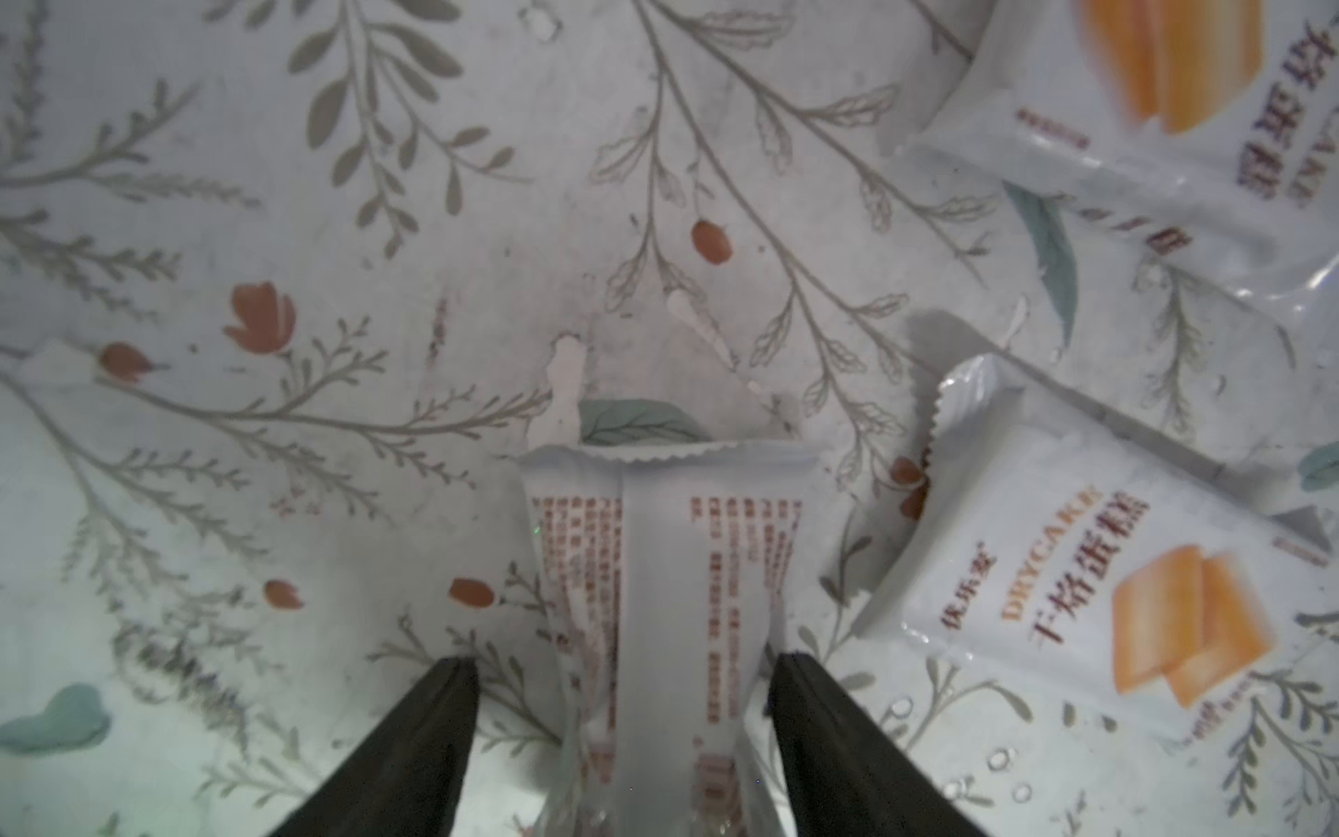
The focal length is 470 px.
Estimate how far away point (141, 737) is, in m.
0.092
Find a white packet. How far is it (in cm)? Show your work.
Location: (1085, 573)
Opposite edges: (1064, 695), (1151, 455)
Size in pixels = √((1151 − 1064)² + (695 − 455)²) = 255 px
True size ≈ 4.3 cm
Depth = focal length × true size ÷ size in pixels = 470 × 4.3 ÷ 255 = 7.9 cm
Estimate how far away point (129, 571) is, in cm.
8.7
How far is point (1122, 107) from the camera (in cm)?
6.7
